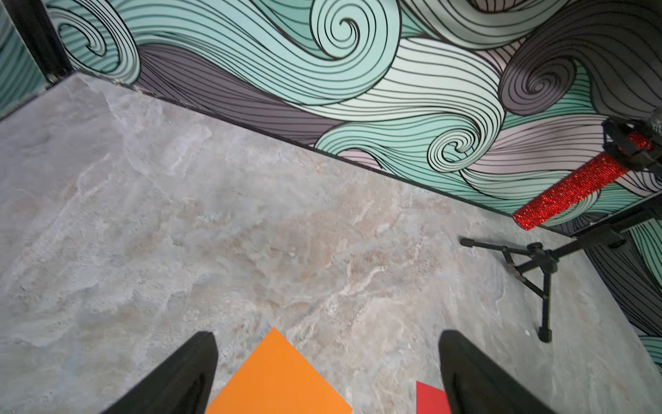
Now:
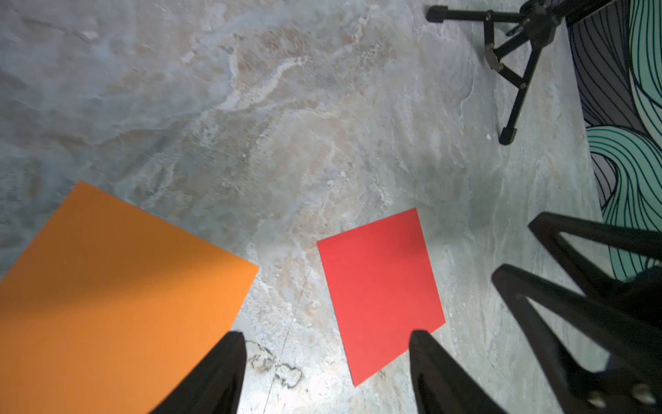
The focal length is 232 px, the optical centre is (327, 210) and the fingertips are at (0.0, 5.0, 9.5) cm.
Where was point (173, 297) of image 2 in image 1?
out of view
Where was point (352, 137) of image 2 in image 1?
[415, 319]
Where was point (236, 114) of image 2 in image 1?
[347, 297]
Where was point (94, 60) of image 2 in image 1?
[291, 266]
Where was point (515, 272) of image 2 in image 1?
out of view
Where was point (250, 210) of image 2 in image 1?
[350, 362]
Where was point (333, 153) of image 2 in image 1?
[402, 329]
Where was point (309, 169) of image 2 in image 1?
[387, 339]
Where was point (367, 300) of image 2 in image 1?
out of view
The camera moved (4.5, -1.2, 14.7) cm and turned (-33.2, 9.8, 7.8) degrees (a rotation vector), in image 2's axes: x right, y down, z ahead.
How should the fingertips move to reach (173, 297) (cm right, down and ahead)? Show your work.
Match in image 1: out of view, so can't triangulate
Estimated depth ~ 15.3 cm
Right of the camera ~ -10.1 cm
Down from the camera ~ 5.3 cm
Offset = (right, down, depth) - fingertips = (-10.1, 5.3, 15.3) - (0.0, 5.0, 9.5) = (-10.1, 0.3, 5.8) cm
Between the fingers? no
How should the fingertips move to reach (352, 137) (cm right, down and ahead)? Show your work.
Match in image 1: (415, 319)
Lens distortion: small, but non-square pixels can throw off triangulation
Estimated depth ~ 22.4 cm
Right of the camera ~ 2.5 cm
Down from the camera ~ -6.6 cm
Offset = (right, down, depth) - fingertips = (2.5, -6.6, 22.4) - (0.0, 5.0, 9.5) = (2.5, -11.6, 12.9) cm
Between the fingers? no
